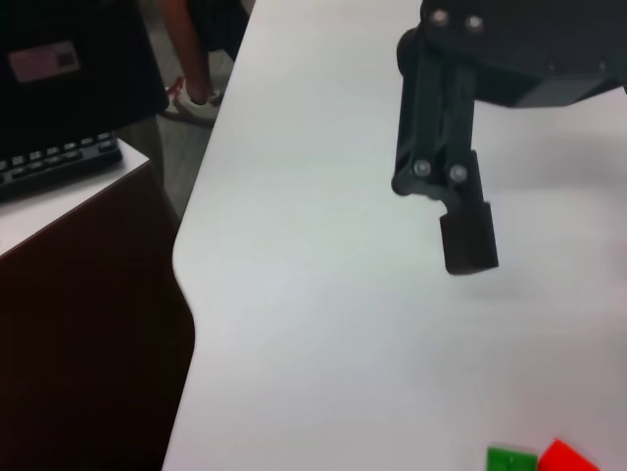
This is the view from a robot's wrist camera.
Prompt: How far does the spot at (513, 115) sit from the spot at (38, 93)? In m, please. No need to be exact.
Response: 0.41

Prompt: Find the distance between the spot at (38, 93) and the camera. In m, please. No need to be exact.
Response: 0.53

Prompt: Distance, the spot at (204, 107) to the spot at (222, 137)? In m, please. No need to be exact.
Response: 1.24

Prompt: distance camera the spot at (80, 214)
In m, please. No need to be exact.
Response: 0.62

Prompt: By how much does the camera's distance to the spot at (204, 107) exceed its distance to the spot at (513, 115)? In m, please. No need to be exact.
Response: 1.20

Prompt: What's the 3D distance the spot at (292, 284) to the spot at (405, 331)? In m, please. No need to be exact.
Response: 0.06

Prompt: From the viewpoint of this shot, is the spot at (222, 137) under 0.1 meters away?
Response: Nope.

